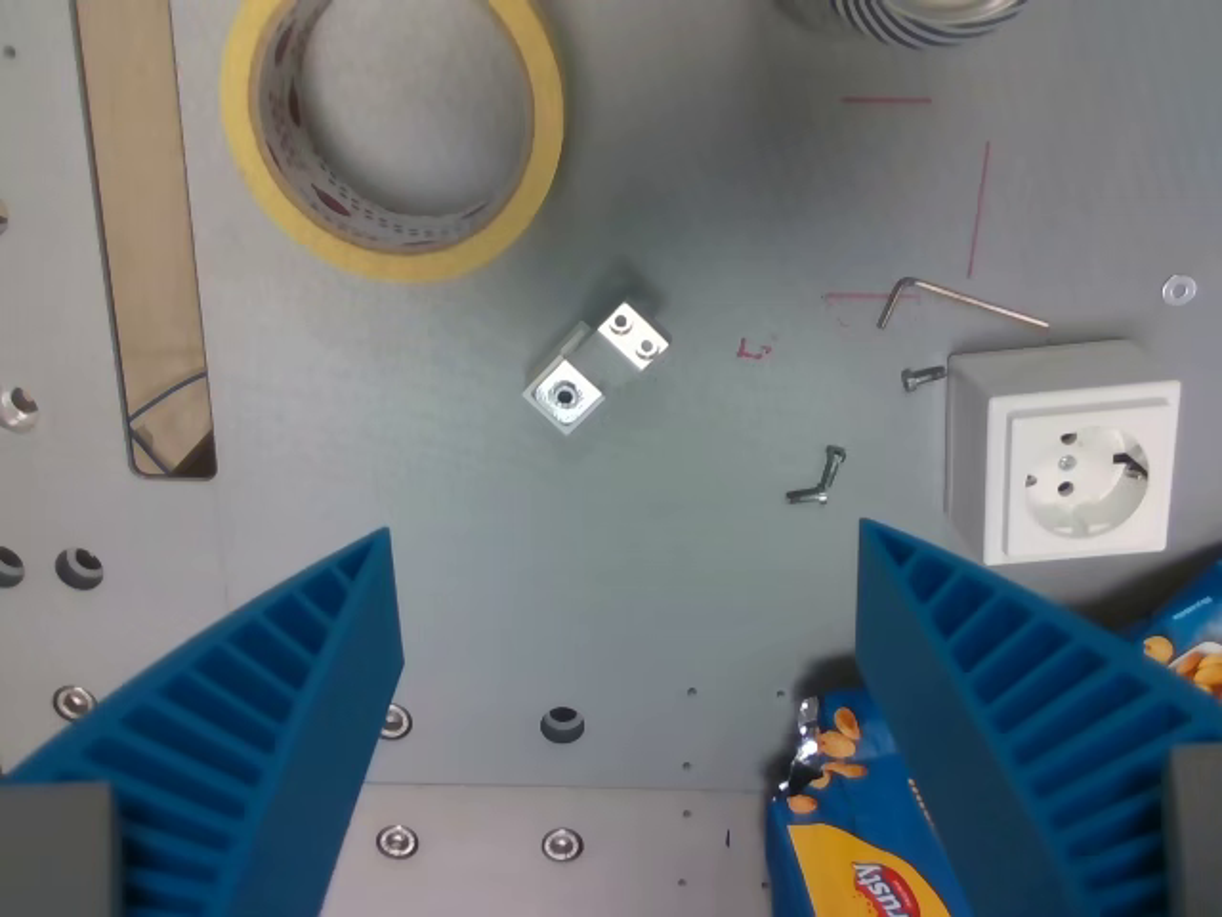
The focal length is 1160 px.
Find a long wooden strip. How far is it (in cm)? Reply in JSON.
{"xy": [142, 230], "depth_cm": 39.6}
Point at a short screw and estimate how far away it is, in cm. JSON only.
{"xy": [923, 377], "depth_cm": 41.8}
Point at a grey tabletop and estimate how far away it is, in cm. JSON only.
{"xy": [478, 574], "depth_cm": 45.1}
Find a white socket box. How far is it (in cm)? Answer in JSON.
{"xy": [1058, 447], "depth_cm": 39.4}
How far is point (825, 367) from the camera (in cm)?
41.8
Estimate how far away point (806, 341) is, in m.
0.414
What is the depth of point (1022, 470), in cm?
38.4
